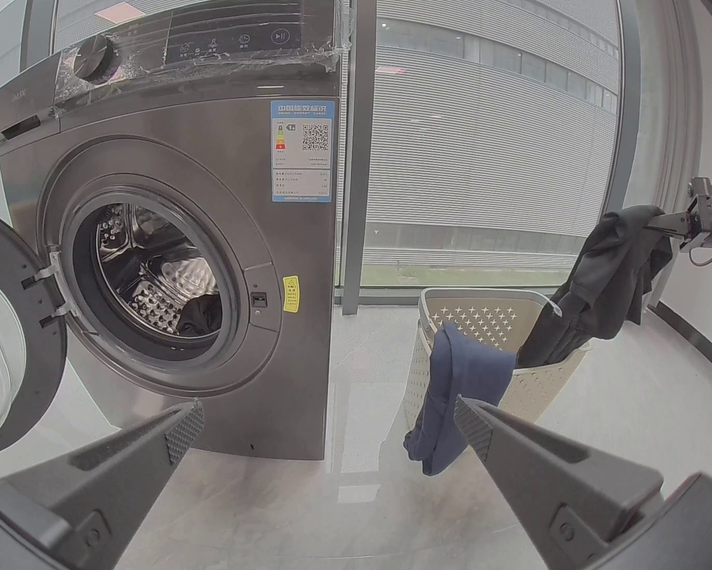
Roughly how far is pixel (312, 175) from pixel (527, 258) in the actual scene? About 1424 mm.
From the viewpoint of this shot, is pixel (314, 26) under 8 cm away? No.
